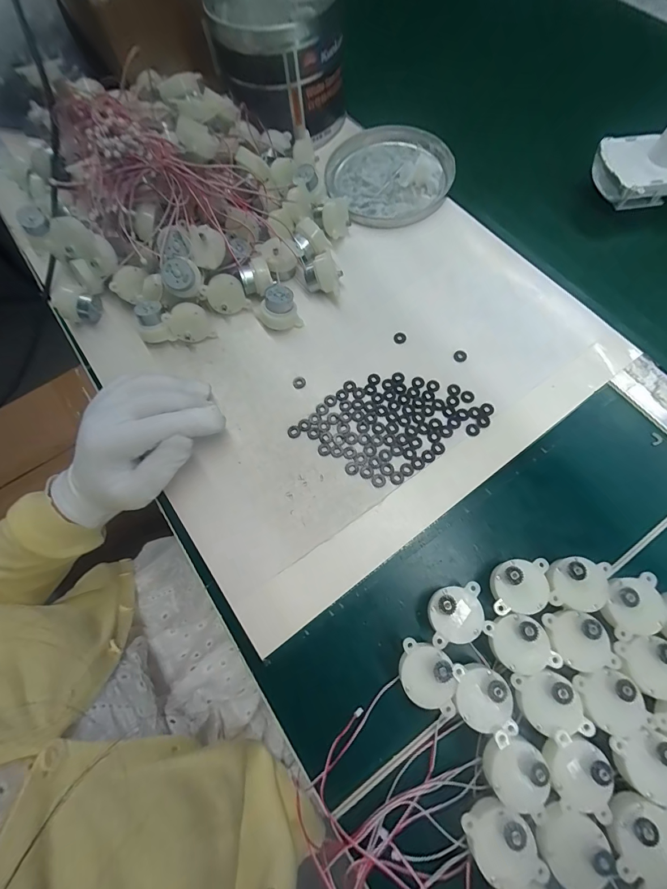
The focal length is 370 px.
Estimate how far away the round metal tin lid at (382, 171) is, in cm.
38.1
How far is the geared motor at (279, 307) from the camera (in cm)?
32.2
